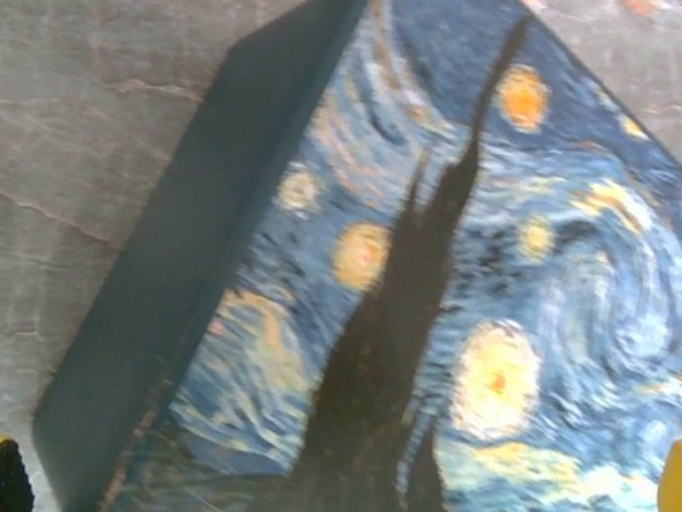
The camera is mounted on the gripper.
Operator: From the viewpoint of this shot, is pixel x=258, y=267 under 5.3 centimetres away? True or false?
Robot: False
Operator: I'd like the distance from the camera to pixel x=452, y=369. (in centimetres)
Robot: 11.9
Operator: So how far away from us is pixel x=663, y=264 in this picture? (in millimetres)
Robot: 151
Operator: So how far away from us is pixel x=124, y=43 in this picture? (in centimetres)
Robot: 15.5
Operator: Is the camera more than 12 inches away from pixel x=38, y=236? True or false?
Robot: False
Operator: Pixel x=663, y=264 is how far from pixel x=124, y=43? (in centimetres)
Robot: 14.1
